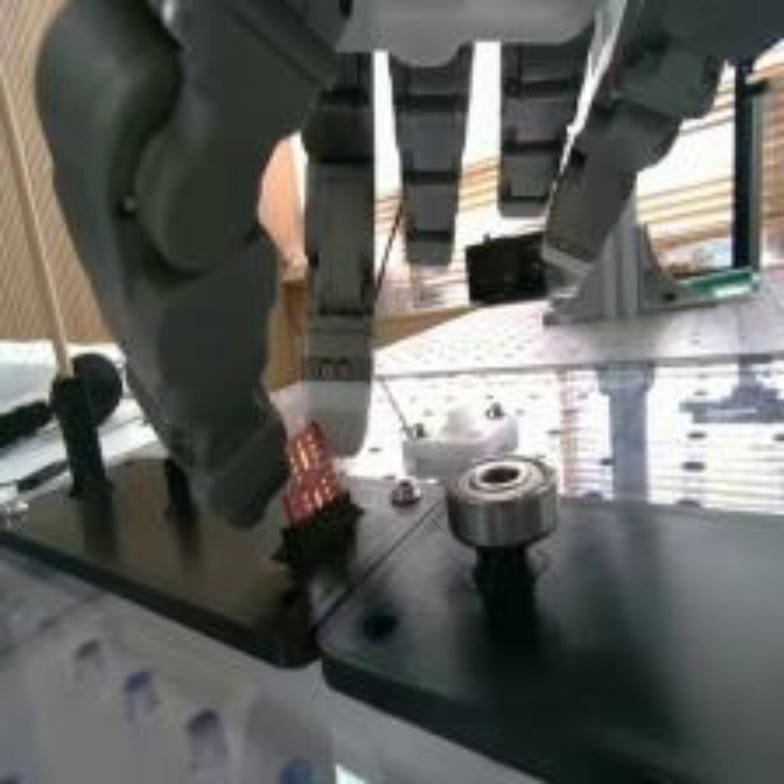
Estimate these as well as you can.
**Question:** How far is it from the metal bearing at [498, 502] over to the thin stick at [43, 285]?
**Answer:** About 8.5in apart.

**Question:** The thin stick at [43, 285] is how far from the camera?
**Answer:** Maybe 8.2in.

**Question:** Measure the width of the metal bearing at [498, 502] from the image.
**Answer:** 0.8in, roughly.

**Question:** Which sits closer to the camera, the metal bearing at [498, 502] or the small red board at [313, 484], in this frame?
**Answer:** It's the metal bearing.

